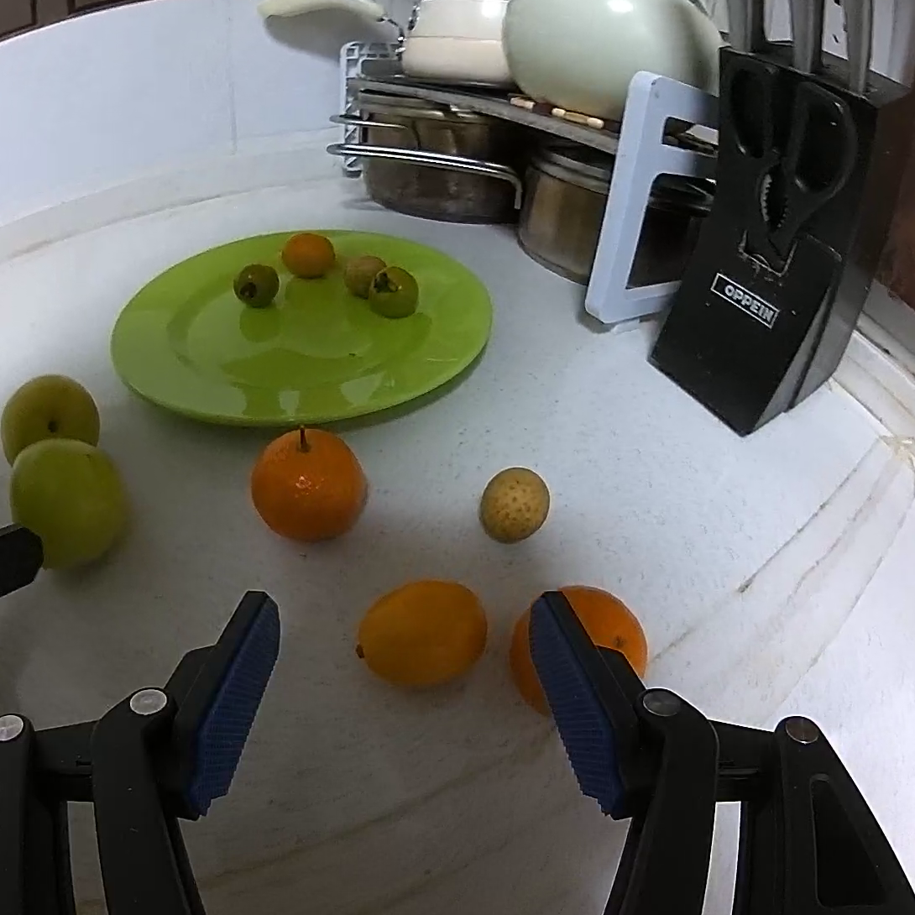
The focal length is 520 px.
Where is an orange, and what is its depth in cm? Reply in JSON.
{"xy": [310, 487], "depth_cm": 17.1}
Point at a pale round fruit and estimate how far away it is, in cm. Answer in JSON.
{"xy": [67, 494], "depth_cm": 15.0}
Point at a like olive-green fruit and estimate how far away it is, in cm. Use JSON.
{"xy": [394, 294], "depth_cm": 28.2}
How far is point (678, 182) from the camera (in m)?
0.283
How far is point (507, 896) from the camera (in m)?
0.105
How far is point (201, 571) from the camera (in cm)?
17.8
